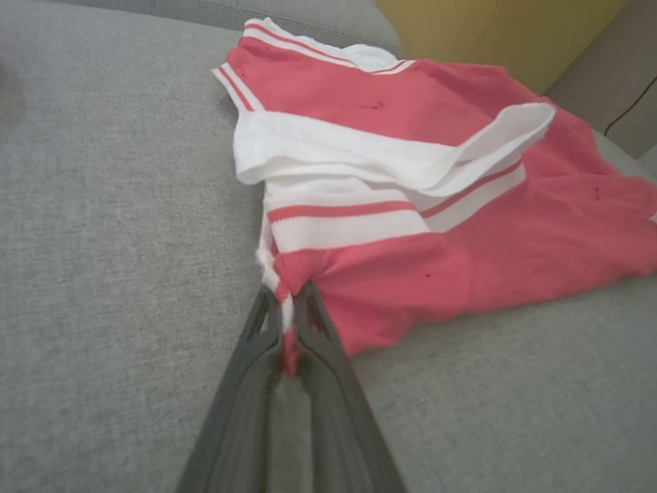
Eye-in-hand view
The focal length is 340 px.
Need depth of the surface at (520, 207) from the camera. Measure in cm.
19.9cm
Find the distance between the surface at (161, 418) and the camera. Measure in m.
0.083m
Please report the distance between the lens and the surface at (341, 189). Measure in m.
0.119m
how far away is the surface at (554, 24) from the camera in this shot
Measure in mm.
594mm
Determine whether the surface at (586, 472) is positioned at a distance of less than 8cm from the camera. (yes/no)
No
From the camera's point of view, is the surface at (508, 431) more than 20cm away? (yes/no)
No
